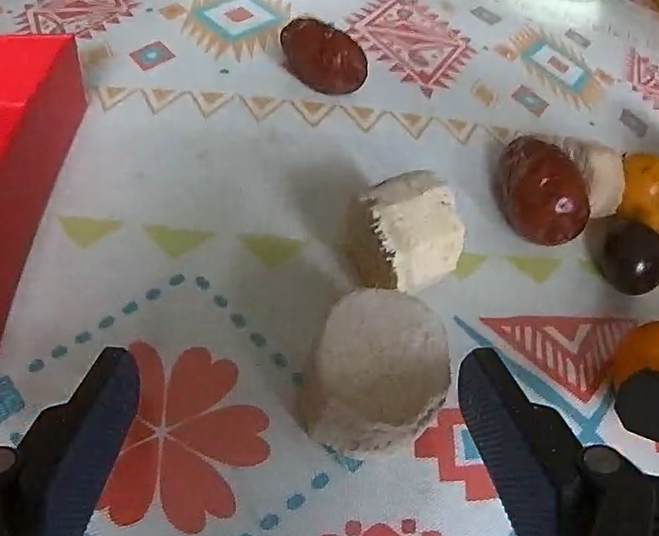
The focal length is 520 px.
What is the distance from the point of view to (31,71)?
0.162 m

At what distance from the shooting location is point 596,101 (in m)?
0.246

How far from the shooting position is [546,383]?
14.7 centimetres

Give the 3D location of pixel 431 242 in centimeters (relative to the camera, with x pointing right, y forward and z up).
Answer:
(2.7, 13.5, 0.7)

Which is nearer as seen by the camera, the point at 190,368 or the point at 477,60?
the point at 190,368

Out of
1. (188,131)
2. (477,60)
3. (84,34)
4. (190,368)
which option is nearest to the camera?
(190,368)

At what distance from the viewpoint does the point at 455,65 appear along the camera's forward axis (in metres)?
0.239

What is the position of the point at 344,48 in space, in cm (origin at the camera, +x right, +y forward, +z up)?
(0.7, 19.5, 8.8)

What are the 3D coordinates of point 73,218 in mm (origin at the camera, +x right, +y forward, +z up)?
(-84, 154, 15)

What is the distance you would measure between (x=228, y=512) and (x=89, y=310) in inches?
2.72

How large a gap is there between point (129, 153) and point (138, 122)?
18 millimetres

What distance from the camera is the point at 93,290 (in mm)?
141

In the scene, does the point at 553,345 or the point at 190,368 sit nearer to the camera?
the point at 190,368

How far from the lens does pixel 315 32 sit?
198mm

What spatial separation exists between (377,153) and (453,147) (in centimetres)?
3.4

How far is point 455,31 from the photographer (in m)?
0.261

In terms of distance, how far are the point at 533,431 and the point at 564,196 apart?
9.8 centimetres

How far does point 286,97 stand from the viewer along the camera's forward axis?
0.203 metres

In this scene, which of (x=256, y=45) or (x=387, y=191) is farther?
(x=256, y=45)

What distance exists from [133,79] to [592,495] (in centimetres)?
21.4

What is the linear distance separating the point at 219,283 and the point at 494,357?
0.082 m

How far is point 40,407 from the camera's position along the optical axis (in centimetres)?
11.8

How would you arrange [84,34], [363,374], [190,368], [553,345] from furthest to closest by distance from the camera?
[84,34] → [553,345] → [190,368] → [363,374]
